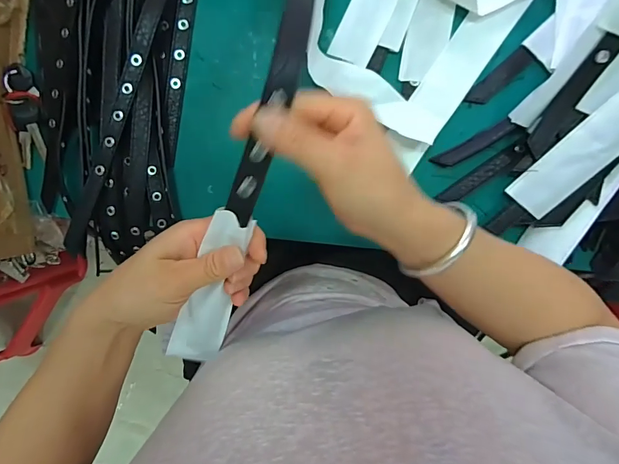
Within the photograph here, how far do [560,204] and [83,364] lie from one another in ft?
1.501

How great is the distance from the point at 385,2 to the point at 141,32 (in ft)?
0.812

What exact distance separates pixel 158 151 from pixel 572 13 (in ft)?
1.434

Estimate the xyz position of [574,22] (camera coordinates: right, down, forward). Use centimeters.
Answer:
(25.4, -20.3, 40.9)

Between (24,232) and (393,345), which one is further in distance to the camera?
(24,232)

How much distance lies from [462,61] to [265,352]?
34.9cm

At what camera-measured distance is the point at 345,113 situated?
247 mm

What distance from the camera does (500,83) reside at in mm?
427

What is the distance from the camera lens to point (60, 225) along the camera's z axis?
0.423 meters

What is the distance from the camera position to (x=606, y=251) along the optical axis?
437mm

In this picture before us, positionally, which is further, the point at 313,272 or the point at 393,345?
the point at 313,272

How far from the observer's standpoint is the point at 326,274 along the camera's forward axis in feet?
1.618

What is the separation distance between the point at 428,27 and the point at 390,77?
6.2 cm

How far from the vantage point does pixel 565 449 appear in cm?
22.8

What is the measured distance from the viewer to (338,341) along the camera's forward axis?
0.303 m

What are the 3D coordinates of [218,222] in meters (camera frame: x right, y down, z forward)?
(-0.063, -0.006, 0.265)

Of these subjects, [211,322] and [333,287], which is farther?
[333,287]

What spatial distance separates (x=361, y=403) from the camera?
252mm

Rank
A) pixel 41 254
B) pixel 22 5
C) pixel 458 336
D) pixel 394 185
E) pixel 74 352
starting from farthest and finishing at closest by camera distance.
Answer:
pixel 41 254
pixel 22 5
pixel 458 336
pixel 74 352
pixel 394 185

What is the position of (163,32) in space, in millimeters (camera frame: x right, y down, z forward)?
(-157, -214, 406)

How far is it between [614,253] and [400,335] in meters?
0.278

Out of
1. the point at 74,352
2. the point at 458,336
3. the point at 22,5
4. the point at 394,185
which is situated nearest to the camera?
the point at 394,185

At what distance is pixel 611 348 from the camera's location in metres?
0.296
